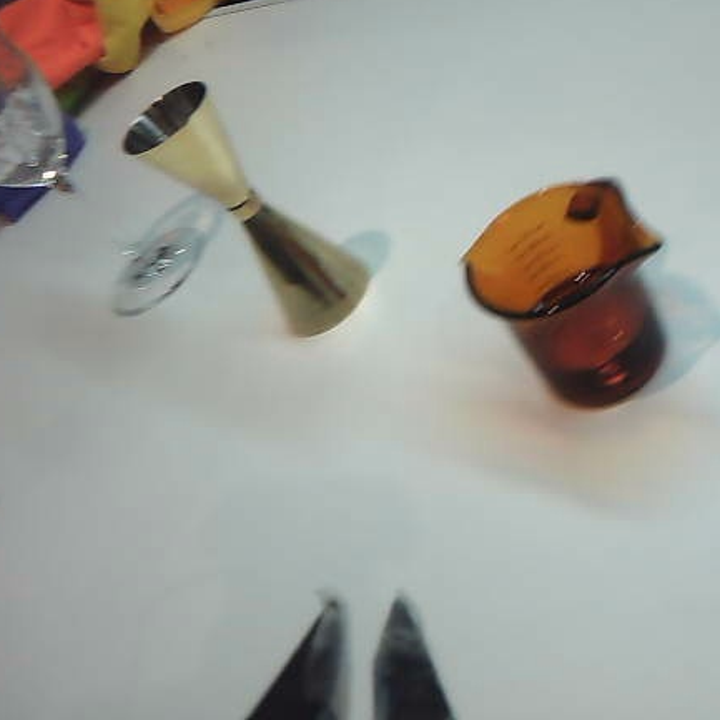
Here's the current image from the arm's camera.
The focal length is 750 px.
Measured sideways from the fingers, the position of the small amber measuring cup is 4.9 centimeters right.
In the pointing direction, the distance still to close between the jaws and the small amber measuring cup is 19.7 centimeters.
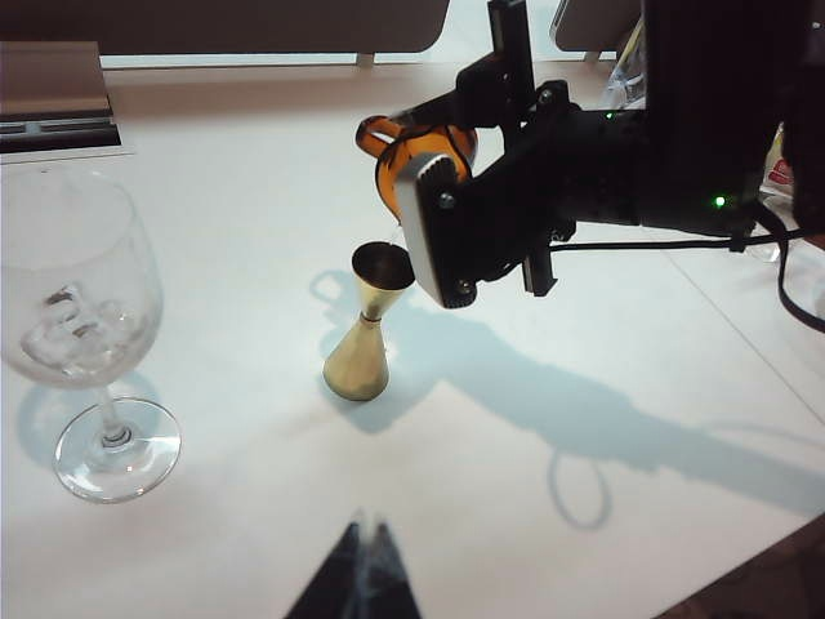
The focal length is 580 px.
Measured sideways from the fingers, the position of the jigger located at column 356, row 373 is 4.4 centimeters left.
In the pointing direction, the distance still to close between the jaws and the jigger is 29.5 centimeters.
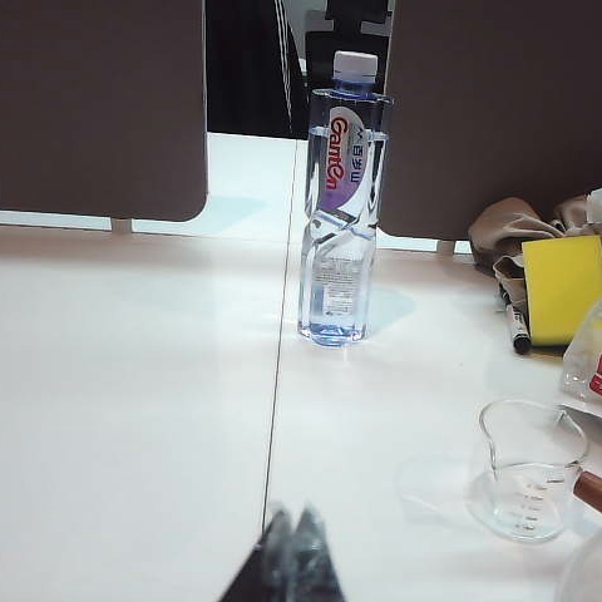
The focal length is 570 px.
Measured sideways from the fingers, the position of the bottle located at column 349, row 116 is 0.1 centimeters right.
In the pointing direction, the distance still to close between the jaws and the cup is 22.7 centimeters.
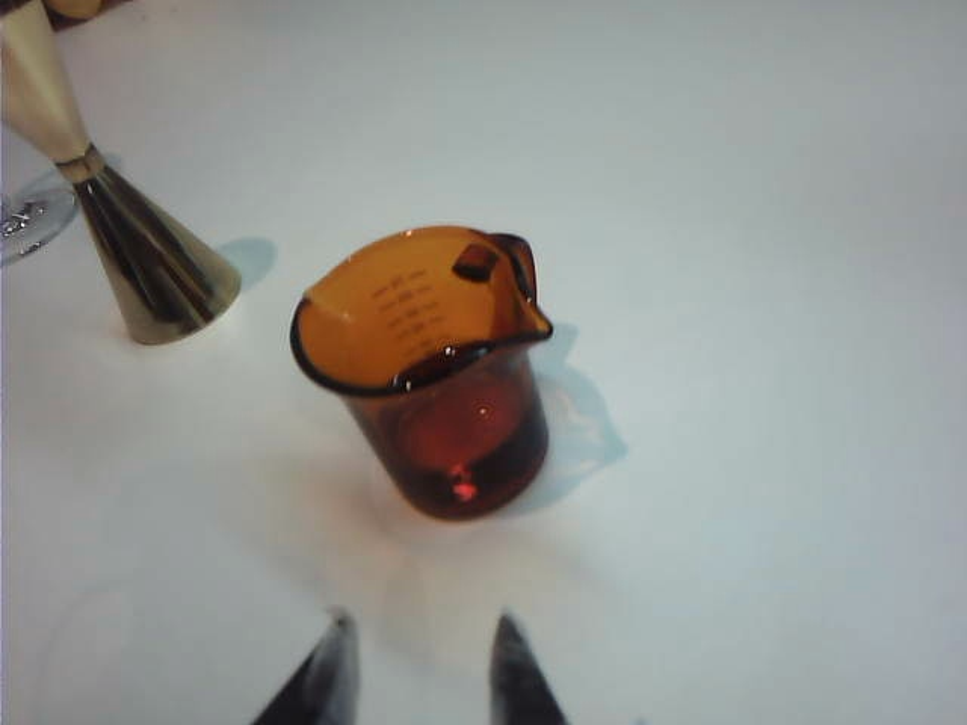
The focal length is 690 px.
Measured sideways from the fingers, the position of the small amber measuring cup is 1.5 centimeters left.
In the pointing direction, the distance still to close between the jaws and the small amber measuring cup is 11.6 centimeters.
